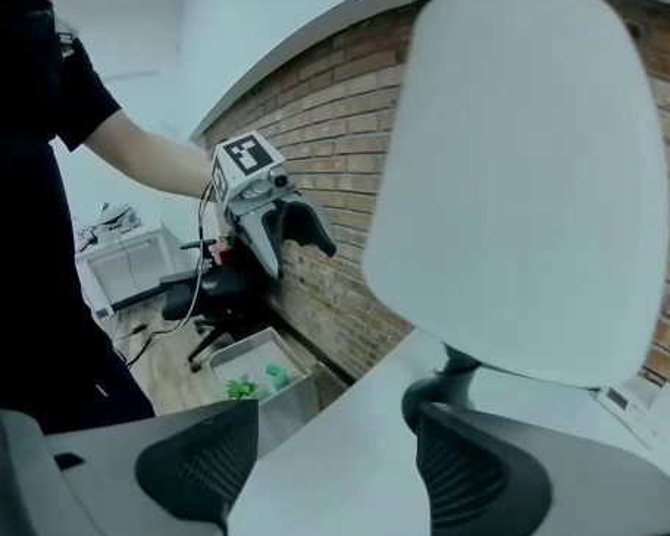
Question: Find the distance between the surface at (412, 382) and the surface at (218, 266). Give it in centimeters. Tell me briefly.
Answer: The surface at (412, 382) and the surface at (218, 266) sit about 148.3 centimeters from each other.

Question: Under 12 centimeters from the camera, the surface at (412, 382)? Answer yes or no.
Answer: no

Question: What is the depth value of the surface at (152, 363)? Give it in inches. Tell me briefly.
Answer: The camera is separated from the surface at (152, 363) by 46.7 inches.

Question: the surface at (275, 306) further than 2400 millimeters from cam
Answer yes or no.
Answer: no

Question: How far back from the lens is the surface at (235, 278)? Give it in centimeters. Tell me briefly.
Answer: The z-distance from the camera to the surface at (235, 278) is 126.6 centimeters.

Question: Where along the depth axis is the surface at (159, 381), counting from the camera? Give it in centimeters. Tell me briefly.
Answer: In camera coordinates, the surface at (159, 381) has a depth of 106.2 centimeters.

